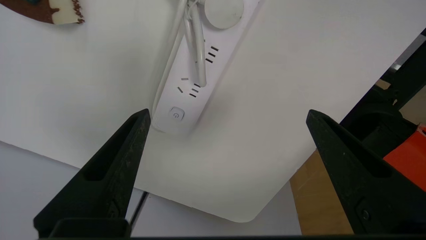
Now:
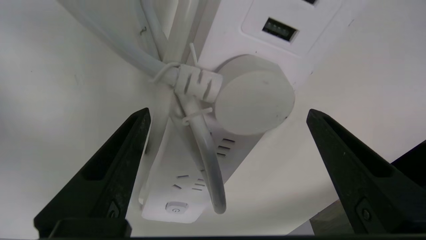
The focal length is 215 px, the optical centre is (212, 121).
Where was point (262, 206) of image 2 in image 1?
[244, 153]
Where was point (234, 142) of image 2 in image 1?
[218, 50]
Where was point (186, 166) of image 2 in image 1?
[187, 69]
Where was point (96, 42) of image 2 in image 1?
out of view
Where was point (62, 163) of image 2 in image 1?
[107, 79]
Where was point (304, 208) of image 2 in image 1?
[278, 163]
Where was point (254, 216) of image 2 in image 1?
[237, 166]
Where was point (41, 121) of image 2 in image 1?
[106, 40]
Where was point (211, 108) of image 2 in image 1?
[203, 7]
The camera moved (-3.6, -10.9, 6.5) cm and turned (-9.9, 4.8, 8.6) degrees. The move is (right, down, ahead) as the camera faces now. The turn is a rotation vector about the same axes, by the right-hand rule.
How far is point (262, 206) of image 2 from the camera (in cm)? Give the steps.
Match in image 1: (244, 153)
Lens distortion: small
Corrected for the turn = (244, 153) rotated by (9.9, -4.8, -8.6) degrees = (227, 112)
Shift in y = 112 - 206 = -94 px
Pixels from centre = 112 - 121 = -9 px
Depth = (focal length * move down - pixels from centre * move ahead) / shift = (215 * (-10.9) - (-9) * 6.5) / (-94) = (-2343.5 - (-58.5)) / (-94) = -2285 / (-94) = 24.3 cm
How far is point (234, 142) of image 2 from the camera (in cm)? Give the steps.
Match in image 1: (218, 50)
Lens distortion: small
Corrected for the turn = (218, 50) rotated by (9.9, -4.8, -8.6) degrees = (185, 7)
Shift in y = 7 - 142 = -135 px
Pixels from centre = 7 - 121 = -114 px
Depth = (focal length * move down - pixels from centre * move ahead) / shift = (215 * (-10.9) - (-114) * 6.5) / (-135) = (-2343.5 - (-741)) / (-135) = -1602.5 / (-135) = 11.9 cm
